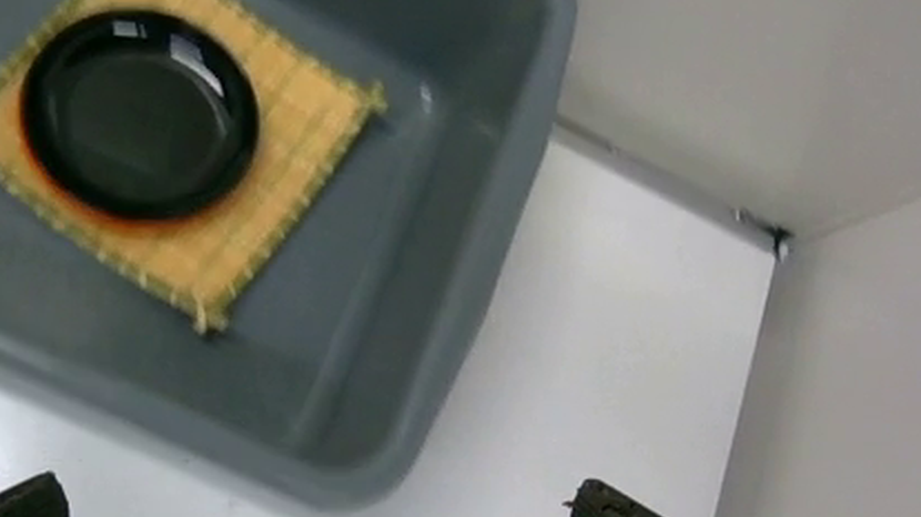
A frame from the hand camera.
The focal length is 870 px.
What would you say the width of the orange plate at (36,147) is?
Options: 14.8 cm | 7.4 cm | 3.7 cm | 29.5 cm
14.8 cm
How far does the orange plate at (36,147) lie from the point of view of this shot?
Options: 54.4 cm | 28.5 cm
54.4 cm
